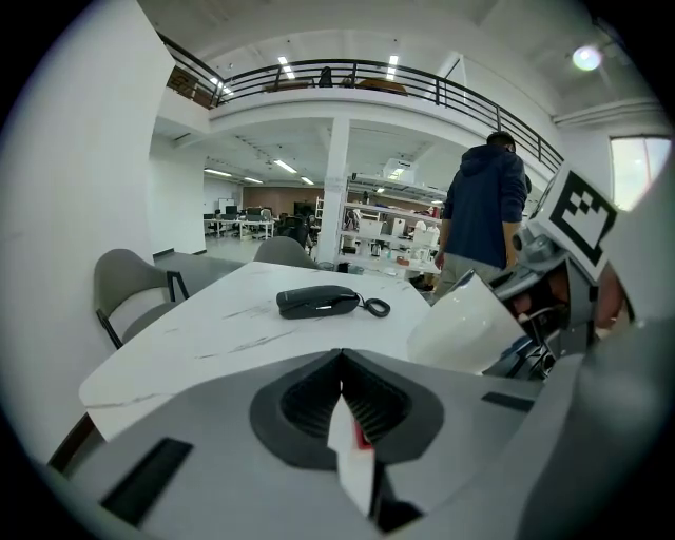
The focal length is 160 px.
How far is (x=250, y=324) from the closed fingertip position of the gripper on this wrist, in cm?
28.0

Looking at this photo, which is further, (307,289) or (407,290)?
(407,290)

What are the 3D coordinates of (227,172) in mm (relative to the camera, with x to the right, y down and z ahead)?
(-3546, -3172, 4146)

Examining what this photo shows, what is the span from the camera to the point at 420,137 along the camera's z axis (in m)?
1.81

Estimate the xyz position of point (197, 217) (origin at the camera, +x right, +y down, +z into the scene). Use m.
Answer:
(-3.542, -1.322, 3.233)

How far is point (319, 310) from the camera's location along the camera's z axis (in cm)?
35.4

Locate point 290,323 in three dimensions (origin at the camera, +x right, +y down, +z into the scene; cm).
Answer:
(-9.8, 11.8, 33.0)

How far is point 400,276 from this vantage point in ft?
9.20

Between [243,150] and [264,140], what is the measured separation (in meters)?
0.85

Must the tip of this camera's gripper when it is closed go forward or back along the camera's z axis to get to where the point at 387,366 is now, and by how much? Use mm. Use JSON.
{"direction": "back", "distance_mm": 30}

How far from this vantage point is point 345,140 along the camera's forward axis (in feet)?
5.99

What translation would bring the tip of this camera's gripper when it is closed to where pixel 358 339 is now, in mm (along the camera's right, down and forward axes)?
(38, 90, 199)

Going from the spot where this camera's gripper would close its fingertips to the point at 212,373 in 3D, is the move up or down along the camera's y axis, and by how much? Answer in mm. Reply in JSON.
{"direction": "down", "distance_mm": 107}

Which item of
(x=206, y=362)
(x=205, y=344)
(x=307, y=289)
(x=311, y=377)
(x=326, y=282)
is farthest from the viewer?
(x=326, y=282)

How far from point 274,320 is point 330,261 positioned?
6.603 feet

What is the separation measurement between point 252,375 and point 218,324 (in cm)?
31.1

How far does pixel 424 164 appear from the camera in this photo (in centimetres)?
276.6

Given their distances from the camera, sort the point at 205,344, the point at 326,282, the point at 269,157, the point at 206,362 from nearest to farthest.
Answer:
1. the point at 206,362
2. the point at 205,344
3. the point at 326,282
4. the point at 269,157

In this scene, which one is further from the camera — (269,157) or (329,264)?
(269,157)

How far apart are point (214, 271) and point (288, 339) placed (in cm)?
279.3

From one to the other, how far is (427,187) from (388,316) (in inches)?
90.59

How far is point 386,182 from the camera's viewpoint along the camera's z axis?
83.89 inches

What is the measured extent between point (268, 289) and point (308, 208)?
5.17 m

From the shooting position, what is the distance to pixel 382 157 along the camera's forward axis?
125.63 inches

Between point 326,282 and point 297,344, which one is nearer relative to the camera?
point 297,344

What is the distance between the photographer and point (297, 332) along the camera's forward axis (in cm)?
30.7

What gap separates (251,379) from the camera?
0.06 m
